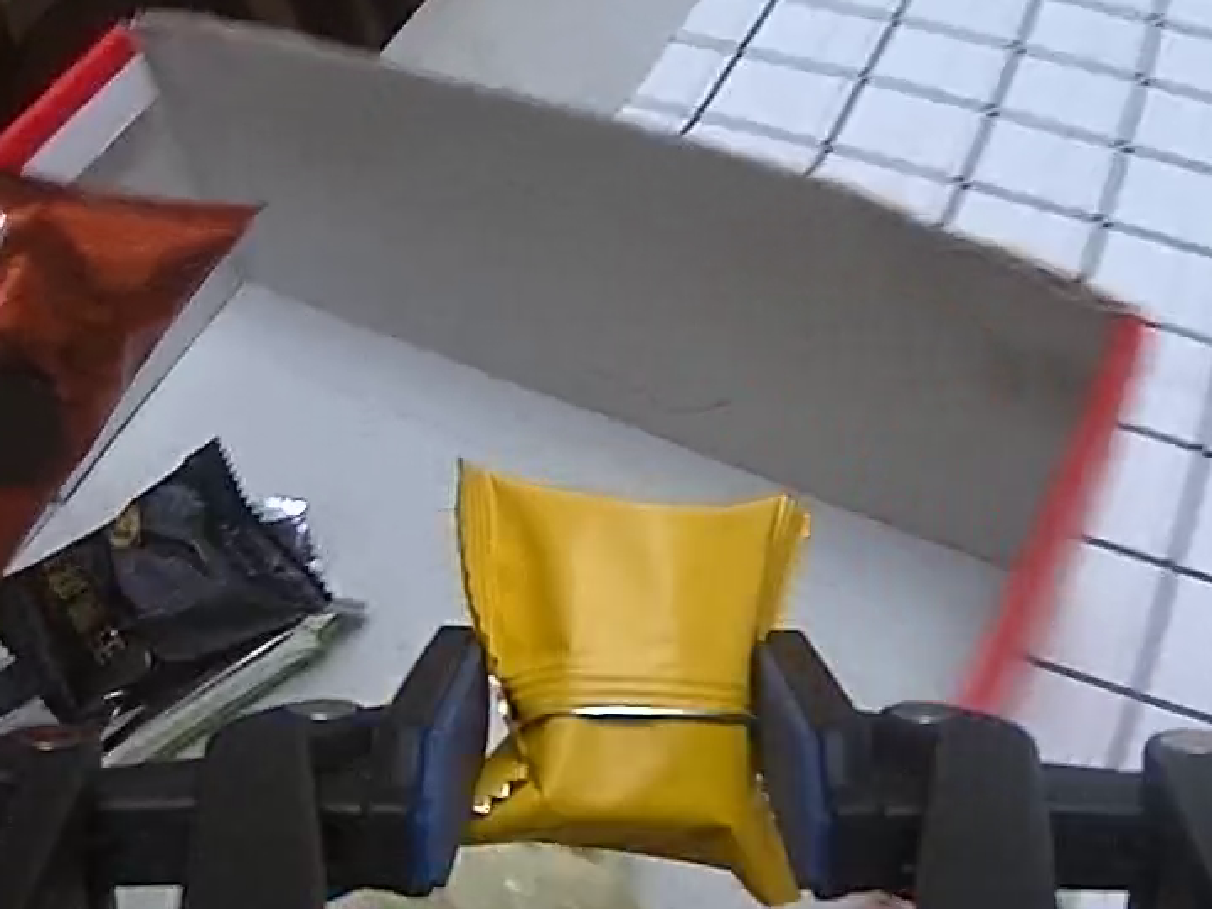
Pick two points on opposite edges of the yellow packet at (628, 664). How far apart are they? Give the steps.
True size ≈ 3.8 cm
Edge pixels: (623, 848), (633, 503)
Apparent size = √((633 − 623)² + (848 − 503)²) = 345 px
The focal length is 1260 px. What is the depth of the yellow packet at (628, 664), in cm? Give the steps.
Depth = focal length × true size / apparent size = 1260 × 3.8 / 345 = 13.9 cm
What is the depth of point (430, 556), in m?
0.33
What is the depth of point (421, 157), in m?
0.30
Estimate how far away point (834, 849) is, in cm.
9.5
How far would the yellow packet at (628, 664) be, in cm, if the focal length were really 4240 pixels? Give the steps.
Depth = focal length × true size / apparent size = 4240 × 3.8 / 345 = 46.7 cm
